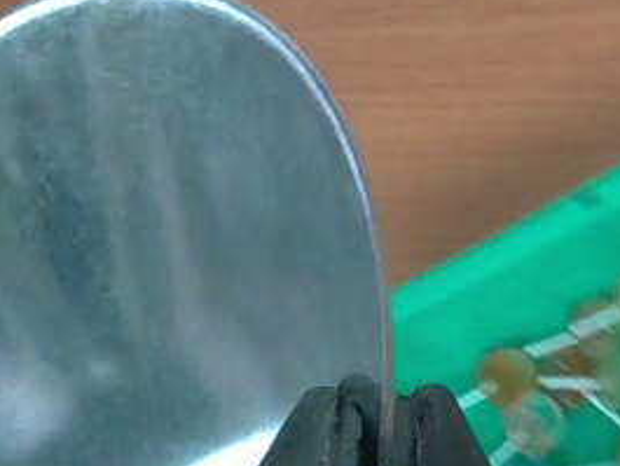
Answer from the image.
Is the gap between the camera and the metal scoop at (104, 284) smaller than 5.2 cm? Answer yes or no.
No.

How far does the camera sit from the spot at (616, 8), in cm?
It's roughly 39.0 cm from the lens.

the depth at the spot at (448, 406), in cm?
About 8.8 cm.

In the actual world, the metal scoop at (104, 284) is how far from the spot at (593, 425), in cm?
26.9 cm or so.

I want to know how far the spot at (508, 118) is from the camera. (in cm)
Roughly 40.5 cm from the viewpoint.

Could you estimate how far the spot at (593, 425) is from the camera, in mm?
About 347 mm.

